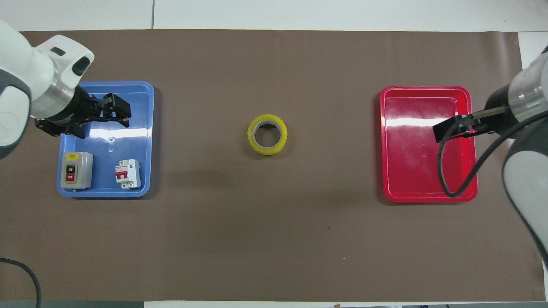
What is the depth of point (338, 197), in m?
0.846
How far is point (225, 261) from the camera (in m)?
0.821
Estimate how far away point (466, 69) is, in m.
0.883
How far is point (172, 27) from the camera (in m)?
0.897
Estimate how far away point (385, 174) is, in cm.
82.4
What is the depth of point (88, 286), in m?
0.811
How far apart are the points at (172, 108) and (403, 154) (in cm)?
69.2
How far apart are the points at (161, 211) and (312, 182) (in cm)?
44.2
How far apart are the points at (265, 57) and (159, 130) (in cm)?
38.3
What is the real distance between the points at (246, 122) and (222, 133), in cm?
7.6
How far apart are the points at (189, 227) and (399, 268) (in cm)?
60.3
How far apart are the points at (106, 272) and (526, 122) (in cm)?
96.5
